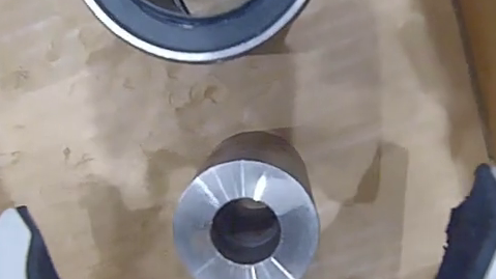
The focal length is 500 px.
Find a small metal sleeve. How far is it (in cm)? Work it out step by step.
Location: (249, 229)
Edge pixels: (174, 238), (312, 200)
Size in pixels = √((312 − 174)² + (238 − 200)²) = 143 px
Physical size ≈ 3.7 cm
Depth = focal length × physical size ÷ size in pixels = 500 × 3.7 ÷ 143 = 12.9 cm
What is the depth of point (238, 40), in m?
0.09
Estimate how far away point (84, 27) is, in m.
0.16
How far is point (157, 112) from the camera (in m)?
0.17
